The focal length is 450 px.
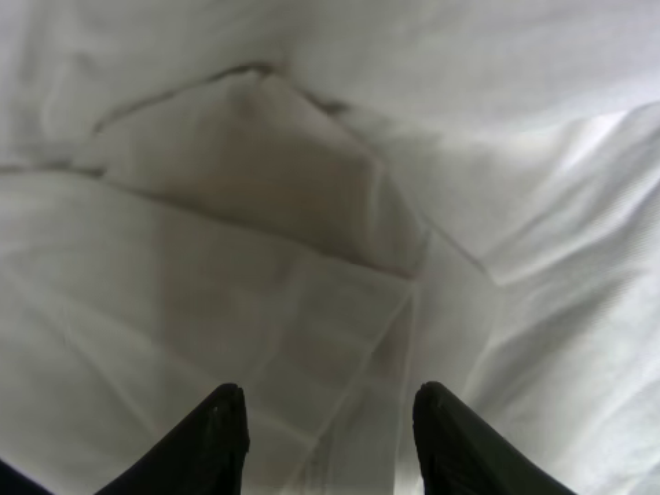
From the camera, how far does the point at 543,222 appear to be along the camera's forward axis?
0.109 m

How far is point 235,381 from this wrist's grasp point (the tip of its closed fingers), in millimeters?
28

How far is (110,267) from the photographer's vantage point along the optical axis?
117 millimetres

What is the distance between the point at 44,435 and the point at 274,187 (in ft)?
0.294

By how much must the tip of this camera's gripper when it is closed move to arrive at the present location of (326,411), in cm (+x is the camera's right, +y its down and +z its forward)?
(0.0, 0.6, 1.4)

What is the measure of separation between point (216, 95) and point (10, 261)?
0.236 feet

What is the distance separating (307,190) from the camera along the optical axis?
4.34 inches

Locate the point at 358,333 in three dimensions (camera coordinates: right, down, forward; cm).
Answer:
(0.7, 2.1, 10.9)

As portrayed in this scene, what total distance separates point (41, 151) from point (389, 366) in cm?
10.7

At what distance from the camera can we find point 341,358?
109mm

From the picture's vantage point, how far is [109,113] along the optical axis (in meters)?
0.117

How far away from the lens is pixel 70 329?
0.117 m

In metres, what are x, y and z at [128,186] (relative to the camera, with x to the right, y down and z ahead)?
(-0.052, -0.016, 0.115)

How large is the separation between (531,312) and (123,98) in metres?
0.117

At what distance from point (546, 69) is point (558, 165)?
0.023 meters

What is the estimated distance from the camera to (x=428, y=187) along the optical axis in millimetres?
111

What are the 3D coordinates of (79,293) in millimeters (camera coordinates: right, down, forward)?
(-66, 12, 117)

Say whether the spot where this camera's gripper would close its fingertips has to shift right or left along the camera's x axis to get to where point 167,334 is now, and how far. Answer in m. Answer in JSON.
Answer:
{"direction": "left", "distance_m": 0.041}

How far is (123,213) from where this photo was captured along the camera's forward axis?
116 millimetres

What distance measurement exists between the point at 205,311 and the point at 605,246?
100 mm

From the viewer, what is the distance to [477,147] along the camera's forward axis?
0.110 meters

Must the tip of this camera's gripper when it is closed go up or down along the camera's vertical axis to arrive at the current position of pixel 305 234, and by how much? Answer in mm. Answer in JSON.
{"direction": "up", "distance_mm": 37}
